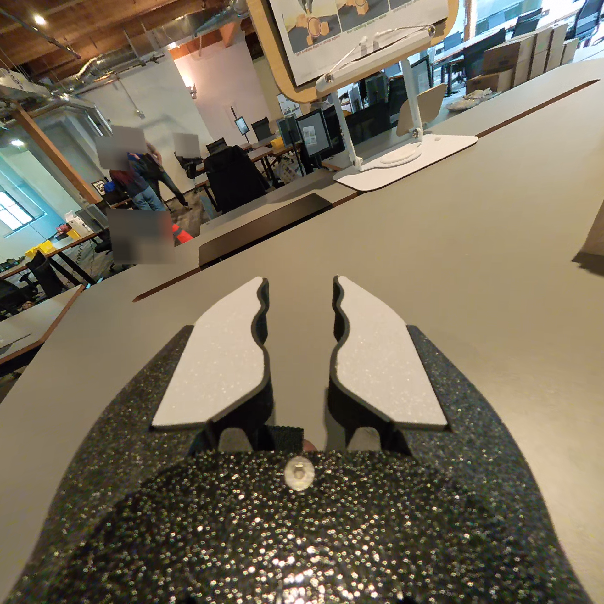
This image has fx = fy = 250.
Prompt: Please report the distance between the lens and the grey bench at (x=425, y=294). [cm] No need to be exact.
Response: 22 cm

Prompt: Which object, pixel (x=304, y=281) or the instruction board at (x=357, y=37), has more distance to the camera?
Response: the instruction board at (x=357, y=37)

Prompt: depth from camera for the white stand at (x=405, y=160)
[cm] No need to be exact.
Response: 46 cm

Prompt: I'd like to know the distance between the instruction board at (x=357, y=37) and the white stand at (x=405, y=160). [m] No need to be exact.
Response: 0.20 m

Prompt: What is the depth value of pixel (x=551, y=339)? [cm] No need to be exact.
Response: 16 cm

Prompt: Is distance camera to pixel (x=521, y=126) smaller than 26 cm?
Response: no

